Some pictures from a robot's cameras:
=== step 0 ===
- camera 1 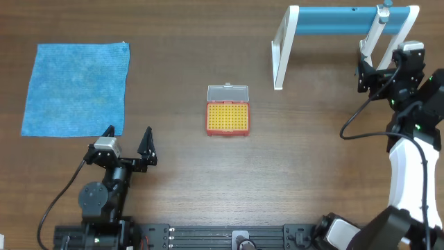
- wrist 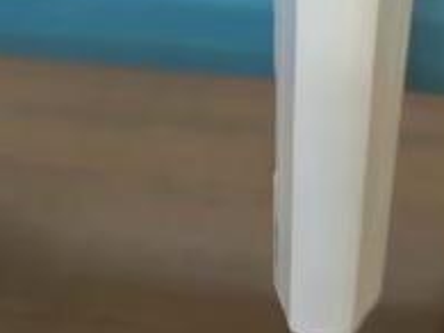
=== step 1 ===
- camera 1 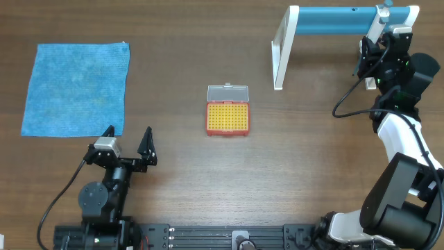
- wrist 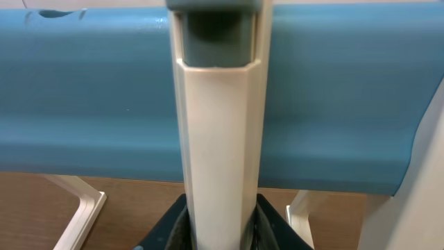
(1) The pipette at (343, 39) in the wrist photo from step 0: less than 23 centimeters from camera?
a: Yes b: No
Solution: a: Yes
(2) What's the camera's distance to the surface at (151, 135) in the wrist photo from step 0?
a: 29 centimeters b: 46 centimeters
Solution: b: 46 centimeters
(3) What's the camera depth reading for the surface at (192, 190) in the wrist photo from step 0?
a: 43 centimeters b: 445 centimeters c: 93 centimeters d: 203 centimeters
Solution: a: 43 centimeters
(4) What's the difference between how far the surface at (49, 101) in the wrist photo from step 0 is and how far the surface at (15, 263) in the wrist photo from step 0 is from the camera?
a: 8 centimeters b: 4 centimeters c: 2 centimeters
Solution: a: 8 centimeters
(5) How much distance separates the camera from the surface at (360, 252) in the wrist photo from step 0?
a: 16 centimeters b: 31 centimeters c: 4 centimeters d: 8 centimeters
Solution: a: 16 centimeters
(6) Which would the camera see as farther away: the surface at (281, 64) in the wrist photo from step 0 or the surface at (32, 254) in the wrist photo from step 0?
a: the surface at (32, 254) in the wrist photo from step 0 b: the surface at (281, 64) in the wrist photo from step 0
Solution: a: the surface at (32, 254) in the wrist photo from step 0
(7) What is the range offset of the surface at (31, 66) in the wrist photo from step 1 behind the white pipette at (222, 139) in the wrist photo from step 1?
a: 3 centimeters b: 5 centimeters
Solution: a: 3 centimeters
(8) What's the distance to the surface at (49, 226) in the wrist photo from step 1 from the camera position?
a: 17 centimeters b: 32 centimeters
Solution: b: 32 centimeters
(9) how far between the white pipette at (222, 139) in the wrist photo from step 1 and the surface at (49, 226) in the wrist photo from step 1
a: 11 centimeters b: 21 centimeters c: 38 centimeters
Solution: c: 38 centimeters
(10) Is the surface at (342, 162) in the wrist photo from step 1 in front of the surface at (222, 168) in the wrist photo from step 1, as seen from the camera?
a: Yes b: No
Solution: b: No
